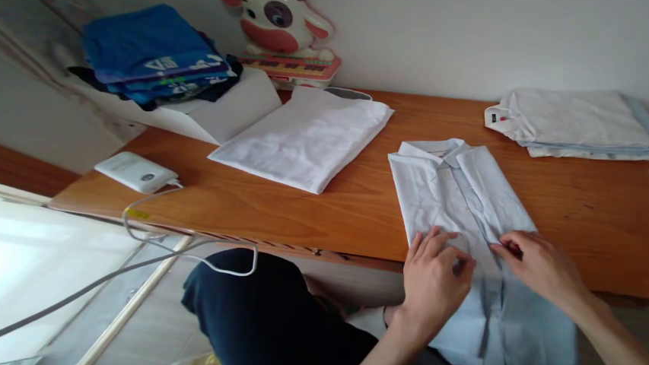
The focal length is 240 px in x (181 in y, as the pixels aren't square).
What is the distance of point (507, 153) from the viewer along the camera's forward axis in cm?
45.3

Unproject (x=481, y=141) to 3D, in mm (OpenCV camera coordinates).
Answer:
(369, -127, 484)

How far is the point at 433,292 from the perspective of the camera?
298 millimetres

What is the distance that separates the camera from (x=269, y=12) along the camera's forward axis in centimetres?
52.9

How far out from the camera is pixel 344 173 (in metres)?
0.508

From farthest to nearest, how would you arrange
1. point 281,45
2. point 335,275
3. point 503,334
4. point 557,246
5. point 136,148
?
point 335,275, point 136,148, point 281,45, point 503,334, point 557,246

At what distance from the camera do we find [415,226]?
0.395 metres

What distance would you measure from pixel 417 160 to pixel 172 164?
530 mm

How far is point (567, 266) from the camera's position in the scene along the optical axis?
0.260 metres

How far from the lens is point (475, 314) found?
0.408 metres

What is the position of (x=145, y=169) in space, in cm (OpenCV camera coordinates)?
(-33.9, -3.7, 57.4)

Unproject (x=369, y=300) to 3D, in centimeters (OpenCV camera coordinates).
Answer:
(14.8, 50.3, 77.5)

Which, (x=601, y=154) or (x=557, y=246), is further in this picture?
(x=601, y=154)

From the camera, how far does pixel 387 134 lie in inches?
21.69

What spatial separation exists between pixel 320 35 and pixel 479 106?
465mm

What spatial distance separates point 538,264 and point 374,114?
1.657 feet

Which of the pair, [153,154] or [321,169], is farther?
[153,154]

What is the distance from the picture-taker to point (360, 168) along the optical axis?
1.660 feet

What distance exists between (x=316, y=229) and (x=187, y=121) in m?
0.381

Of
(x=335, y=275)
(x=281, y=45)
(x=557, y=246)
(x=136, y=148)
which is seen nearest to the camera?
(x=557, y=246)

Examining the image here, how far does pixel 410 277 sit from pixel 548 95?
0.670 meters

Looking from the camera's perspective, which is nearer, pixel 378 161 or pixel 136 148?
pixel 378 161

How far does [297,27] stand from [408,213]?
23.34 inches
